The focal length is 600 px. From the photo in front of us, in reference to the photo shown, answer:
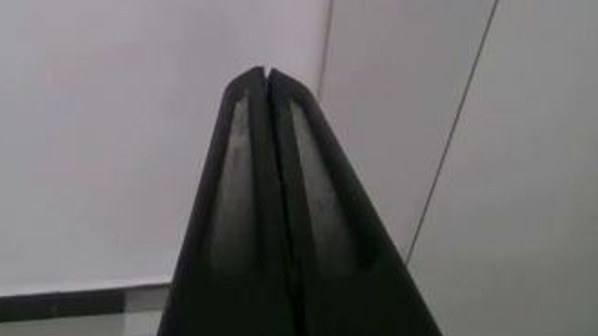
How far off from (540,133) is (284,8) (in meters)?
0.29

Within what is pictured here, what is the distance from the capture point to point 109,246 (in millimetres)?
807

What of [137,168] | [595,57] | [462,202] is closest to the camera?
[595,57]

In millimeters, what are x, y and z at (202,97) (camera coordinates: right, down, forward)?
(-107, -78, 646)

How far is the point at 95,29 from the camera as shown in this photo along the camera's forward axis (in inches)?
22.07

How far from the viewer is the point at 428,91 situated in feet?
1.31

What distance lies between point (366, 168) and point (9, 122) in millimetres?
388

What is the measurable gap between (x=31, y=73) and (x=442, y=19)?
0.42 metres

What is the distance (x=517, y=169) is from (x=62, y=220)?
571mm

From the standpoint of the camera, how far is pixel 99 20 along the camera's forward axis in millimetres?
553

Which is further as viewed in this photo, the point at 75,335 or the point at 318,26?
the point at 75,335

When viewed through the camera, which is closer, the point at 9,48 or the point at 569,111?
the point at 569,111

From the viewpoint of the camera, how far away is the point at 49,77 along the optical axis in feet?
1.93

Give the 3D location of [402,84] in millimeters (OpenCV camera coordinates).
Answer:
(73, -61, 442)

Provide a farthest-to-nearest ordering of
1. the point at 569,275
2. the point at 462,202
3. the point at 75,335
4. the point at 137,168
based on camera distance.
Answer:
1. the point at 75,335
2. the point at 137,168
3. the point at 569,275
4. the point at 462,202

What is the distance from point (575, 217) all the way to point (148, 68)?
407 mm

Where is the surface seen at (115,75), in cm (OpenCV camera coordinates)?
(-19.4, -9.7, 60.4)

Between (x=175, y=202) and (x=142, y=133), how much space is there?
0.429 feet

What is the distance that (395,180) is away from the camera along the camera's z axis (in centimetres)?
47.2

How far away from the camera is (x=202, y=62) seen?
2.012 ft

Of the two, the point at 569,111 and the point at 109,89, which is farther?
the point at 109,89

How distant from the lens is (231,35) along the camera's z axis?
0.60 meters

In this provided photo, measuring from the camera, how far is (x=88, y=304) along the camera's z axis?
2.892 feet
